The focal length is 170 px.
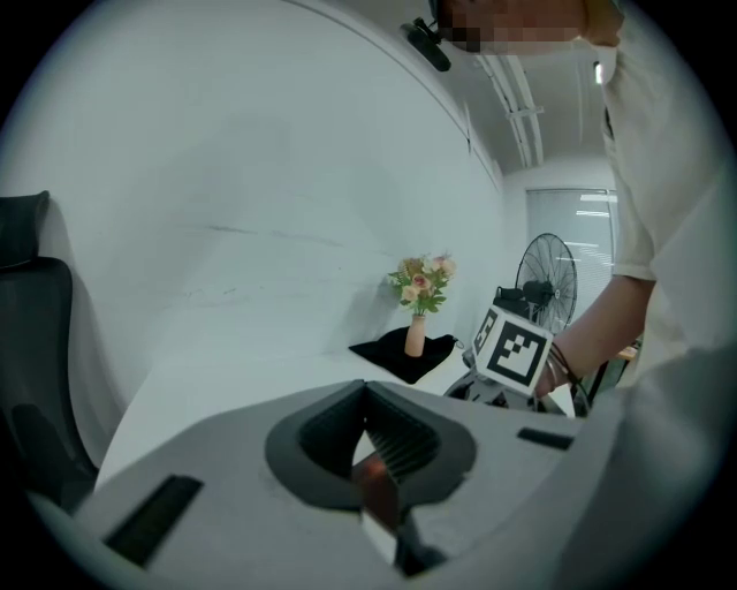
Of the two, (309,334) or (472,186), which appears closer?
(309,334)

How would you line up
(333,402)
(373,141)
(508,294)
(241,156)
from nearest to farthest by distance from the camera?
(333,402) → (241,156) → (373,141) → (508,294)

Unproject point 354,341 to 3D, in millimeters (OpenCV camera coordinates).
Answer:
(-46, 149, 550)

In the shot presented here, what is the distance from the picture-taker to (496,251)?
4.978 feet

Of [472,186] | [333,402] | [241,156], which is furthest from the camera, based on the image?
[472,186]

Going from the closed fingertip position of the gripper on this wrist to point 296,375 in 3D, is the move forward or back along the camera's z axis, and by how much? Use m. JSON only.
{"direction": "forward", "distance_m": 0.247}

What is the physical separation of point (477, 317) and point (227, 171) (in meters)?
1.69

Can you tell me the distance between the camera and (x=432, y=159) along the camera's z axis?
0.67 m

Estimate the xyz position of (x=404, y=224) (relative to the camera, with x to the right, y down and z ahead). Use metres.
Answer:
(0.134, -0.264, 0.607)

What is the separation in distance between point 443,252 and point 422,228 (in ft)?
0.71

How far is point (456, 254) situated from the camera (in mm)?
911

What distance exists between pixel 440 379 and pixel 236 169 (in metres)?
0.68

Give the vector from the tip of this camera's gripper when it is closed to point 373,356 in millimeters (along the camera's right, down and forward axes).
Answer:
(7, 121, 371)

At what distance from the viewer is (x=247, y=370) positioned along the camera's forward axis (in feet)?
1.08

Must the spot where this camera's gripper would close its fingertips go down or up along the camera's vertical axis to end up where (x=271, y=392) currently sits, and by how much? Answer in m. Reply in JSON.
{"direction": "down", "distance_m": 0.132}

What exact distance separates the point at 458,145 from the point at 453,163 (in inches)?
8.73

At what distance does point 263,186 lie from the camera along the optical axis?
31.5 cm

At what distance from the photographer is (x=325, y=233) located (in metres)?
0.43

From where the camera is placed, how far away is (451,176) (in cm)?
79.5

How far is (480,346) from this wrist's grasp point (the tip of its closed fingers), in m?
0.14

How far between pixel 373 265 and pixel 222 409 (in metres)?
0.51

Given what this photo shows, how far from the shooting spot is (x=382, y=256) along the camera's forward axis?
0.57 metres

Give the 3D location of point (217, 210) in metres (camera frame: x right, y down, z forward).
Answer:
(-0.308, -0.174, 0.267)

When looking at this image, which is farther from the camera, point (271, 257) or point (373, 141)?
point (373, 141)

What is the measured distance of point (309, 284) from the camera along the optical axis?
42.8cm

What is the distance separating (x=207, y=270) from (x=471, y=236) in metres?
1.31

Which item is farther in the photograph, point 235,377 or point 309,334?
point 309,334
